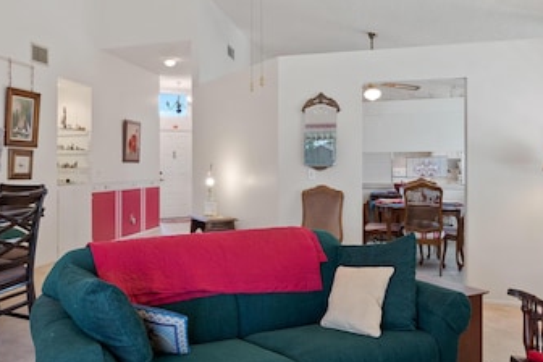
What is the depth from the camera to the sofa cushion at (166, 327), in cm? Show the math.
Opposite edges: (140, 317), (187, 317)
True size across the line of sight ≈ 19.6 cm
Apparent size = 187 - 140 = 47 px
Focal length ≈ 510 px
Depth = focal length * true size / apparent size = 510 * 19.6 / 47 = 212.7 cm
